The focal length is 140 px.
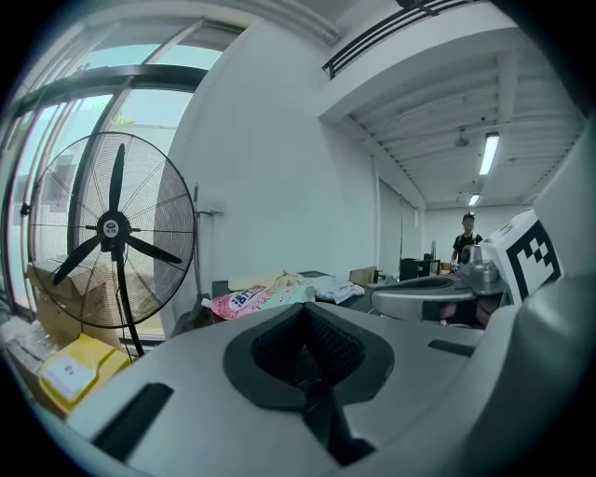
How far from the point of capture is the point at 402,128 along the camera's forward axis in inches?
54.13

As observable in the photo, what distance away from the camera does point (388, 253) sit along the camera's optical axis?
2475mm

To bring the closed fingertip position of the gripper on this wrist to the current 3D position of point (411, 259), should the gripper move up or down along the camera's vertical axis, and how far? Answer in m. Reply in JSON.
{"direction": "down", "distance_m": 0.337}

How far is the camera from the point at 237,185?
82.6 cm

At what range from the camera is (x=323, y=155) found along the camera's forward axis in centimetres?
126.2

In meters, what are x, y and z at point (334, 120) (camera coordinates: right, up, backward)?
(0.394, 1.303, -1.274)

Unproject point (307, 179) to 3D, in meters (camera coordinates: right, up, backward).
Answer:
(0.072, 0.500, -1.150)

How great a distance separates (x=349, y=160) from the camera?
151.5 centimetres

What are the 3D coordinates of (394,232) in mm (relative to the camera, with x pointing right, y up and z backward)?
(2022, 111, -2665)

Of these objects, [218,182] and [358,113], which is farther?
[358,113]

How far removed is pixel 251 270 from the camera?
2.925 ft

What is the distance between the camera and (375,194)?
1.863m

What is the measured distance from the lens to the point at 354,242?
5.049 ft

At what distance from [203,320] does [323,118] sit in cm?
200.7

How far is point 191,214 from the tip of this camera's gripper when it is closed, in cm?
73.3

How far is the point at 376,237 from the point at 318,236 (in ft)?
3.727

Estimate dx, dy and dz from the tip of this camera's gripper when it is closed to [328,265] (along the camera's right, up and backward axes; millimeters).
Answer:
(264, -213, -1182)

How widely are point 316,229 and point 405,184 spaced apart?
3134 millimetres

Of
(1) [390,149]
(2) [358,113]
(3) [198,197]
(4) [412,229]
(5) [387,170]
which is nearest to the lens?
(3) [198,197]

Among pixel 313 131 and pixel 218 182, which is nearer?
pixel 218 182

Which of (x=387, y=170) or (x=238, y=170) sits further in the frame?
(x=387, y=170)

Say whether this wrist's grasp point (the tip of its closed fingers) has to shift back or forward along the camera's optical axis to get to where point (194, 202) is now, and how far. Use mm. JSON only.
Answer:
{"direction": "forward", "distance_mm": 556}

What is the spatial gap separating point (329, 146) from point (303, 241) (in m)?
1.046

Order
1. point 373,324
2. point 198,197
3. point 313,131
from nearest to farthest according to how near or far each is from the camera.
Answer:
point 373,324 → point 198,197 → point 313,131

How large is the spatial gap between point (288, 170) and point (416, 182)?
12.134 ft

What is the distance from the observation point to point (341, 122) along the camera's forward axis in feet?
4.436

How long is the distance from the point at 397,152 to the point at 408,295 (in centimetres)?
289.8
